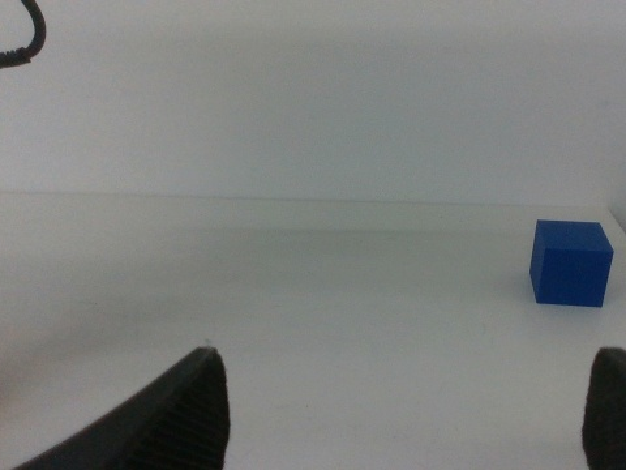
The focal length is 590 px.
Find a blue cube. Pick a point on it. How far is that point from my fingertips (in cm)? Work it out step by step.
Where the fingertips would meet: at (408, 391), depth ≈ 11.9 cm
Blue cube: at (571, 248), depth ≈ 45.1 cm
Ahead = object depth - fingertip depth = 45.1 - 11.9 = 33.2 cm
Right of the fingertips ≈ 14.3 cm
Down from the fingertips ≈ -2.0 cm
Distance = √(ahead² + right² + down²) = √(33.2² + 14.3² + (-2.0)²) = 36.2 cm
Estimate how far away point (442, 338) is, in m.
0.437
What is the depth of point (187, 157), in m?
0.650
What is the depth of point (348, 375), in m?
0.397
